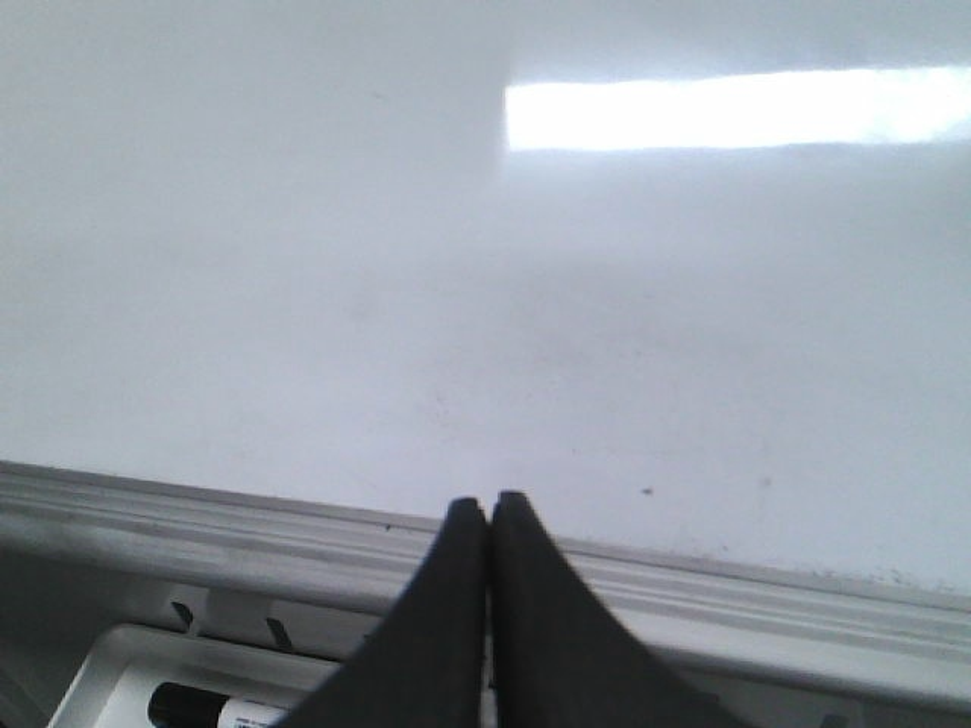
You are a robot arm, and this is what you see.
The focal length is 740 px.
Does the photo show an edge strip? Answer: yes
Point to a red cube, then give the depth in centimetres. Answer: I don't see a red cube.
